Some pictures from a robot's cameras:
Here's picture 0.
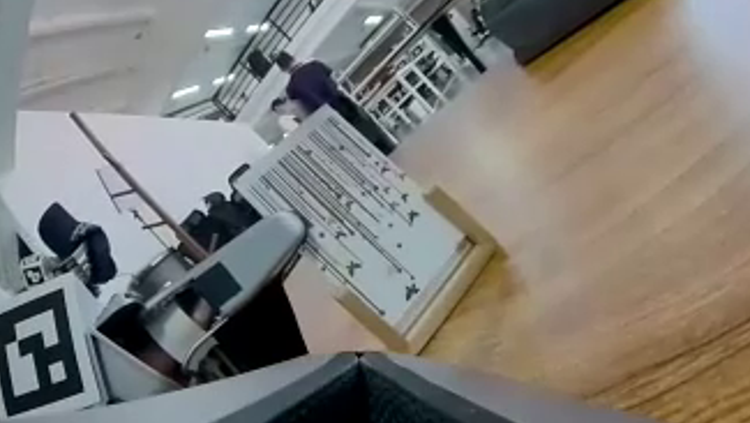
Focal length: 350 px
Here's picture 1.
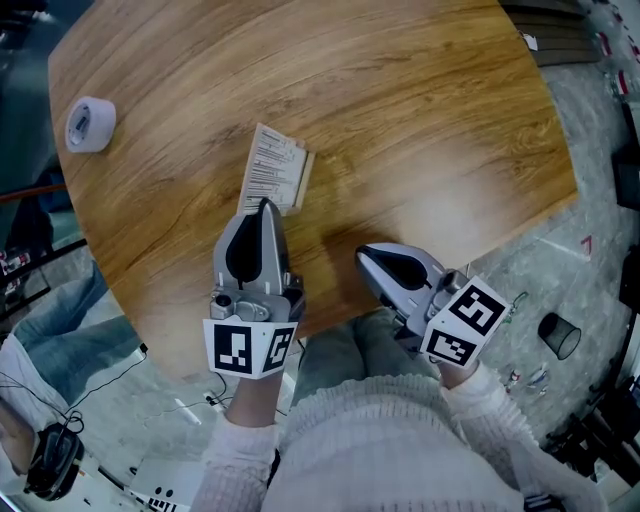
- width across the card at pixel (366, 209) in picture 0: 8.1 cm
